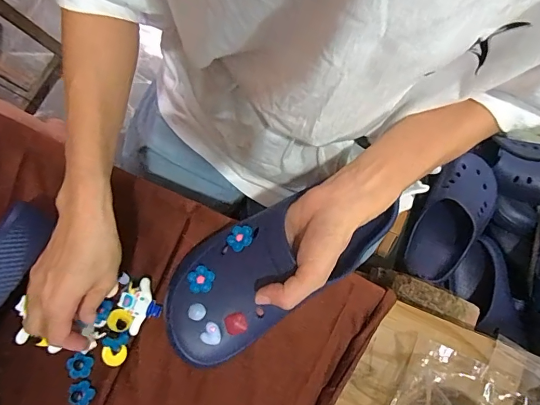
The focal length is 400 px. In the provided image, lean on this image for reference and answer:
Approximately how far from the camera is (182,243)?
1.400 feet

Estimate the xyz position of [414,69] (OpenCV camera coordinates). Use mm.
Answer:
(93, -85, 262)

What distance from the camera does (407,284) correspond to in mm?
462

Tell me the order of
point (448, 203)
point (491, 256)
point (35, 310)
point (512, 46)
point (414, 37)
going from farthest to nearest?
point (491, 256)
point (448, 203)
point (35, 310)
point (512, 46)
point (414, 37)

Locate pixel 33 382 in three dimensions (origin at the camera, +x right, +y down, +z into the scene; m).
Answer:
(-0.238, 0.181, 0.393)

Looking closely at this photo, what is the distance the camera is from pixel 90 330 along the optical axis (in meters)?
0.401

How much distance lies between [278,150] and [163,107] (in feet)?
0.681

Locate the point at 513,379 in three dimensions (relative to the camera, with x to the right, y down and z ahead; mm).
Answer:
(246, 178, 399)

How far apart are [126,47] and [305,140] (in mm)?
195

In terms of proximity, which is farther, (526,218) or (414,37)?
(526,218)

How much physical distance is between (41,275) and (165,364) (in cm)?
15.1

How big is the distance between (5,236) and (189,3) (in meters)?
0.248

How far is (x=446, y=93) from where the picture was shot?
1.115ft

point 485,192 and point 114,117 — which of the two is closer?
point 114,117

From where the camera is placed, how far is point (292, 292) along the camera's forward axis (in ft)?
1.003

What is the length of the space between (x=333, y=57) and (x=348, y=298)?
256 mm

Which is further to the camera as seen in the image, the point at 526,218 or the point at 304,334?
the point at 526,218

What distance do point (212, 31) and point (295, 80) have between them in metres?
0.077

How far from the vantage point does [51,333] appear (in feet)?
1.124

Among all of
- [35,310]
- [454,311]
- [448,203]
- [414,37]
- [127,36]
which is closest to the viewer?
[414,37]

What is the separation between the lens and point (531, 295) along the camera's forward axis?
78.1 cm

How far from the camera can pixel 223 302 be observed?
0.357 meters

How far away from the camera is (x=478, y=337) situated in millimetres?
416
